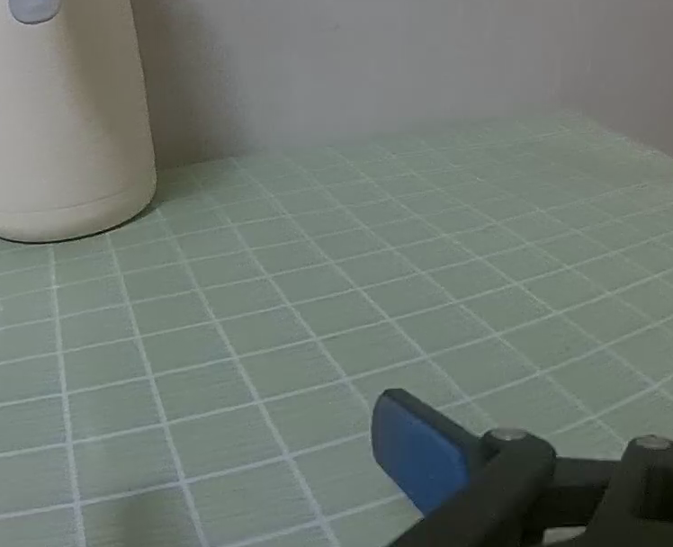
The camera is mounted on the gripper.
Relative to the camera, is the spot at pixel 329,131 farther off than the spot at pixel 209,403? True or false?
=> True.
So how far away from us is the spot at pixel 221,514 in this picture? A rough figure will do. Spell it out.
=> Nineteen centimetres.
For this image, determine the depth of the spot at pixel 563,335. A rough figure will do. Spell it out.
=> Twenty-eight centimetres.
I'd like to know the distance between the spot at pixel 221,514 and the spot at pixel 593,362. A rough figure will do. Spell it out.
=> Sixteen centimetres.
Find the depth of the spot at pixel 366,299. A rough figure will do. Spell it out.
=> Thirty-two centimetres.
How far from the camera would you say the spot at pixel 593,362 is? A rough figure will do. Spell it out.
=> Twenty-six centimetres.
How far from the spot at pixel 563,335 is the spot at pixel 209,403? A rough figure will do. Spell it out.
=> Fifteen centimetres.
Report the depth value at the spot at pixel 61,402. A rough figure will do. Spell it out.
=> Twenty-four centimetres.
